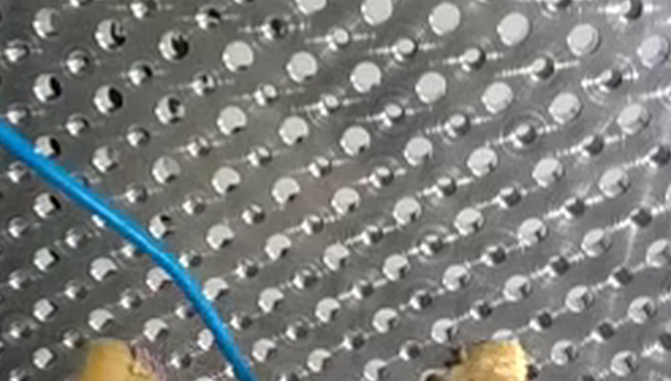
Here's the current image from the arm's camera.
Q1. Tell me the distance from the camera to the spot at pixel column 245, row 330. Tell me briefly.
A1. Maybe 28.1 cm.

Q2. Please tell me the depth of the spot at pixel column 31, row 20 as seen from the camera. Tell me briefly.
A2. I'd say 25.4 cm.

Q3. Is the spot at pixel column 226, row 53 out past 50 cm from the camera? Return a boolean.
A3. False

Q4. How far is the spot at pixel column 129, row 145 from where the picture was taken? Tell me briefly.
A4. About 26.3 cm.

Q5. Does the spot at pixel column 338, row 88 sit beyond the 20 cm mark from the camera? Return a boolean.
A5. True

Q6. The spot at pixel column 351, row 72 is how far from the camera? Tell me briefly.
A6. Looks like 25.1 cm.

